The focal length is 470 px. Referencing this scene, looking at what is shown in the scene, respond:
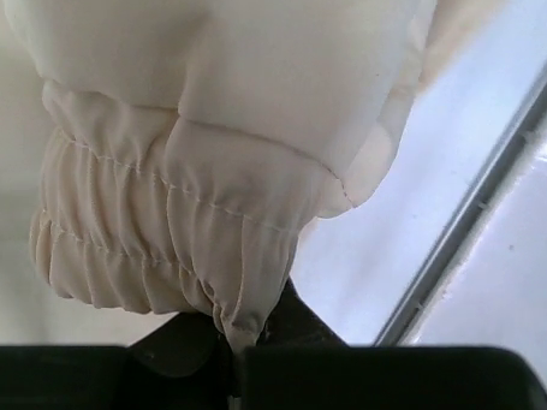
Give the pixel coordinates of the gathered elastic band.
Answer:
(141, 249)

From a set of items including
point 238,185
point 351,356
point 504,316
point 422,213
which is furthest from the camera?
point 504,316

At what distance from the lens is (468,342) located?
1.371 ft

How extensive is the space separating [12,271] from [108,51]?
12.6 centimetres

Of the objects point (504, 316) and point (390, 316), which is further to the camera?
point (504, 316)

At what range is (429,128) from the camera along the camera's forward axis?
28.4 centimetres

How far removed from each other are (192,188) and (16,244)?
0.125 meters

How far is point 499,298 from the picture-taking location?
1.327 feet

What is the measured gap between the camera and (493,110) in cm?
30.1

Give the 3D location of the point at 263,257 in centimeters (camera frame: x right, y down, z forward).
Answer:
(-0.2, 1.4, 12.5)

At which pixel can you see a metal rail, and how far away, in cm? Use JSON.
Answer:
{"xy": [500, 176], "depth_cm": 33.5}

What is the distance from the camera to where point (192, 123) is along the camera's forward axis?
0.143 m

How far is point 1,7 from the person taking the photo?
16.4 cm

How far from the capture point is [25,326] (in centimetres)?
23.2

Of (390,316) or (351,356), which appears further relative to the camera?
(390,316)

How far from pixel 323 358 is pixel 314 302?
0.287m

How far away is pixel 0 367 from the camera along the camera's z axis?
0.109ft

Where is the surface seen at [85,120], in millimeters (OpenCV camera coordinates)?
(-58, -26, 146)

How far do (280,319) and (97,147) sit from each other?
84 millimetres
